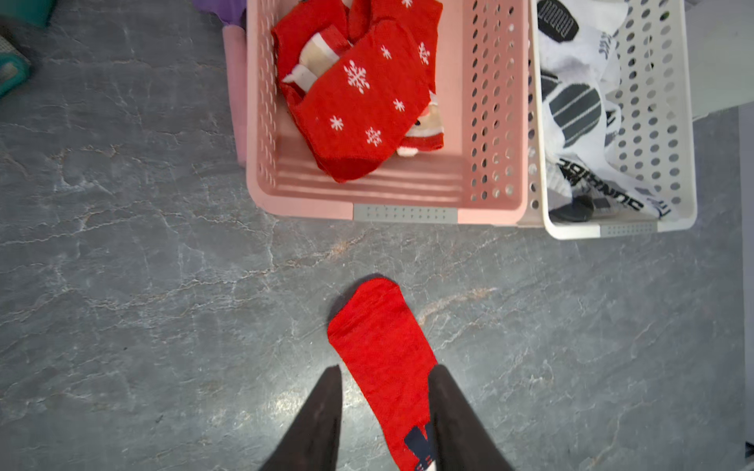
Operator: How far ahead of your fingertips is the white basket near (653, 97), counting only the way the gripper faces (centimetres)? Reply in plain English.
Robot: It's 27.7 cm.
Operator: how far to the red snowflake sock near (359, 108) from the fingertips
Report lengths in centimetres. Reply in plain English.
Robot: Close to 20.2 cm.
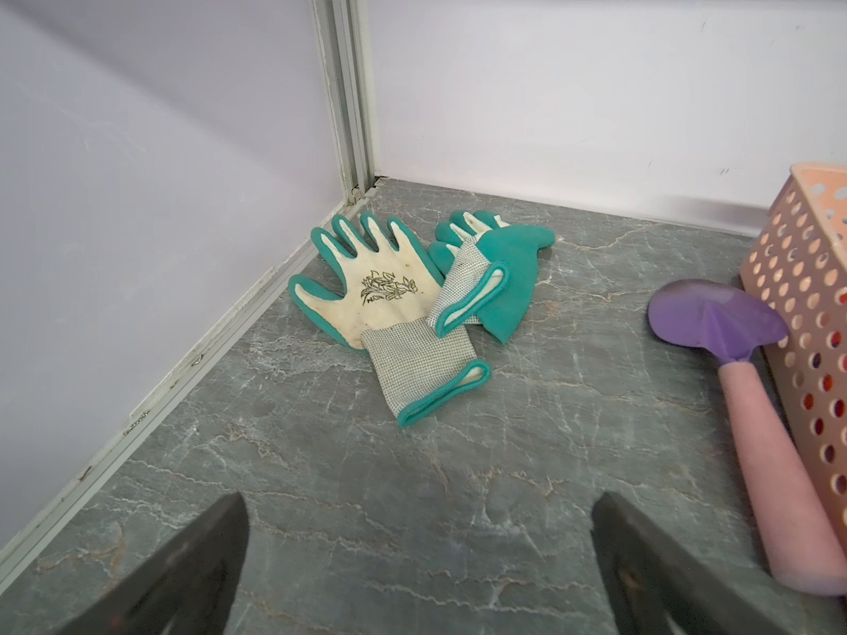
Operator: How far ahead of your fingertips is the purple trowel near (702, 314), counting only the way the gripper faces (centimetres)? Reply in plain English.
Robot: It's 15.2 cm.
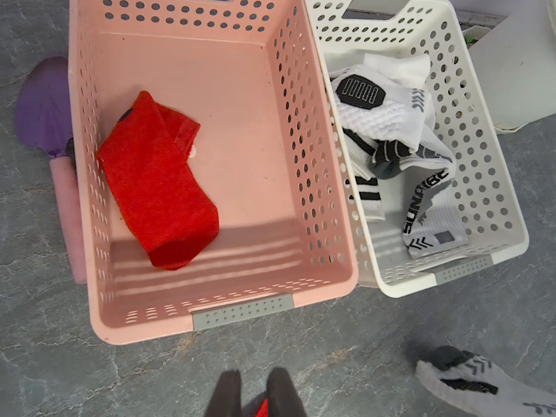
Operator: How far ahead of your fingertips is the red sock near (168, 211), counting only the way the gripper faces (centimetres)? Reply in plain English.
Robot: It's 20.7 cm.
